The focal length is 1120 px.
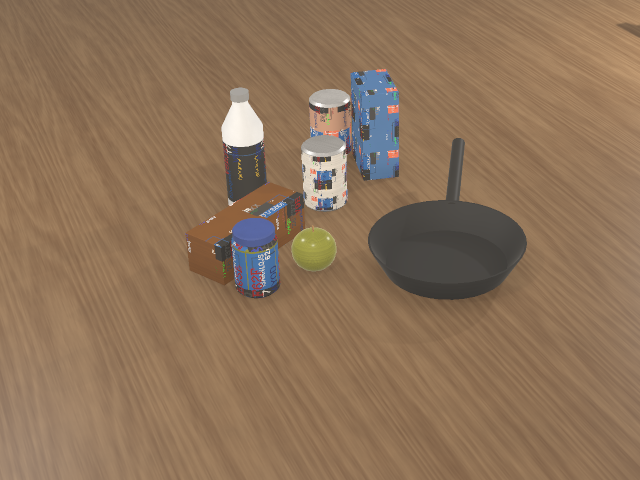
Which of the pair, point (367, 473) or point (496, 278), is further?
point (496, 278)

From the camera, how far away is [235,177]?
6.080 feet

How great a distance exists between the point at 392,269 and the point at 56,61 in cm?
117.5

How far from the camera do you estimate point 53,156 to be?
208.6 centimetres

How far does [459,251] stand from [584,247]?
19.6cm

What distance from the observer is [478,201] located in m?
1.885

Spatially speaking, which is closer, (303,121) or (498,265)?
(498,265)

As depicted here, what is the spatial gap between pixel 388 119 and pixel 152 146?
1.563 feet

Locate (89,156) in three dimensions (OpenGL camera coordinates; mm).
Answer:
(-428, 155, -2081)

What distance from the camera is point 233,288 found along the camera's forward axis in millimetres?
1690

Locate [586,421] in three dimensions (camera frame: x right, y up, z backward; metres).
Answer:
(0.334, -0.228, -1.406)

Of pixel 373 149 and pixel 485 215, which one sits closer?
pixel 485 215

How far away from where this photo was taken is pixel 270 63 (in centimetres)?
242.5

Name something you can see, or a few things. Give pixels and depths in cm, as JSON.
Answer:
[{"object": "can", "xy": [324, 173], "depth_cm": 183.2}, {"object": "box", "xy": [375, 124], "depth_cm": 190.7}]

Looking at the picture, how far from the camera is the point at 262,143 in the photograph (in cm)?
184.2

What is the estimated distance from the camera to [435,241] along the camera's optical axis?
1774 mm

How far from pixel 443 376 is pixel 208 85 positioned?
1061 mm

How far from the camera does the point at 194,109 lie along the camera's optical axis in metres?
2.239
